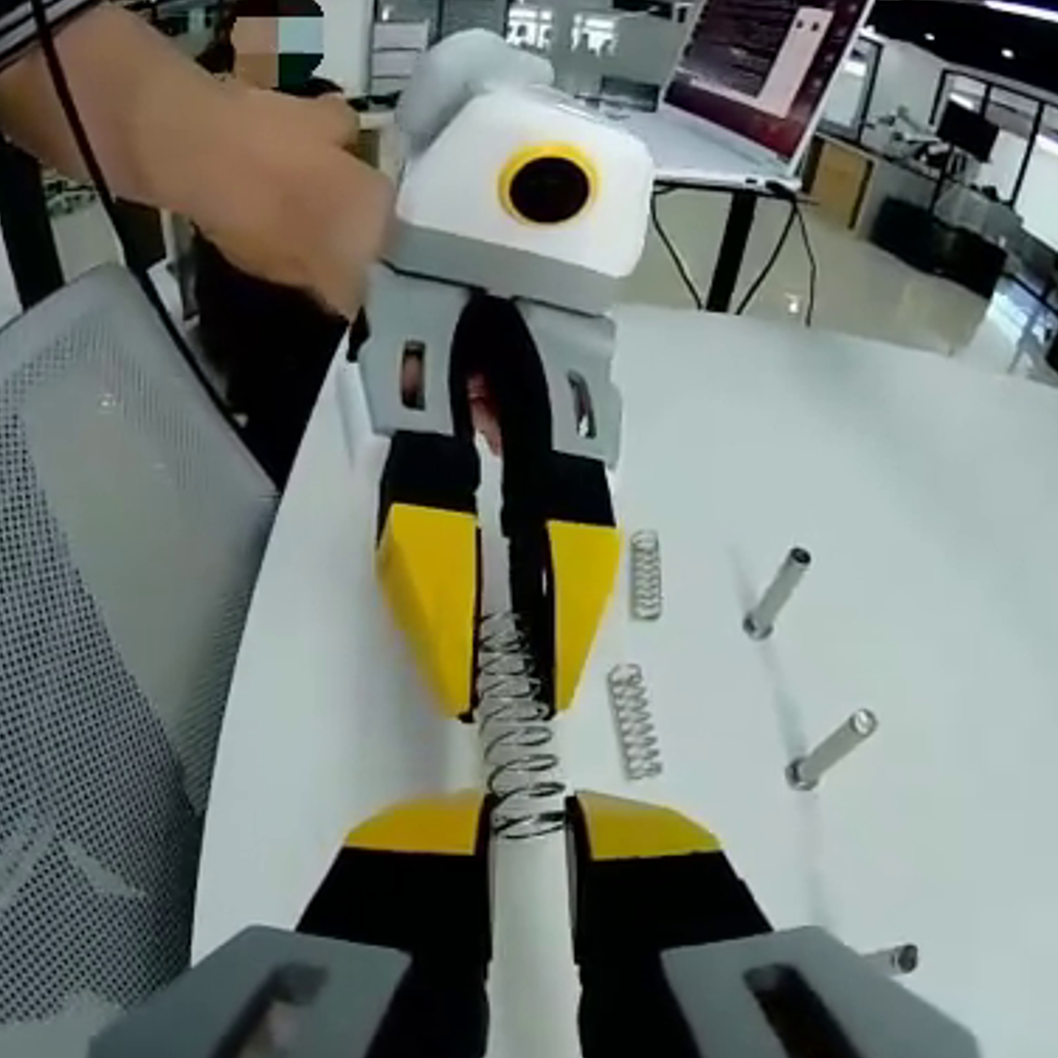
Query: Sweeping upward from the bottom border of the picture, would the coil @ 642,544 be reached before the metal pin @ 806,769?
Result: No.
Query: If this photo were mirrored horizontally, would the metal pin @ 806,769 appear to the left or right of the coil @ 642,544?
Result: Left.
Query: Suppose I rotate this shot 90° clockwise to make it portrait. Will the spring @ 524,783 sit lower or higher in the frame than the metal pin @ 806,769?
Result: Higher.
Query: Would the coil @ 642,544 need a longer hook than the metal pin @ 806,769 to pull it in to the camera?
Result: Yes.
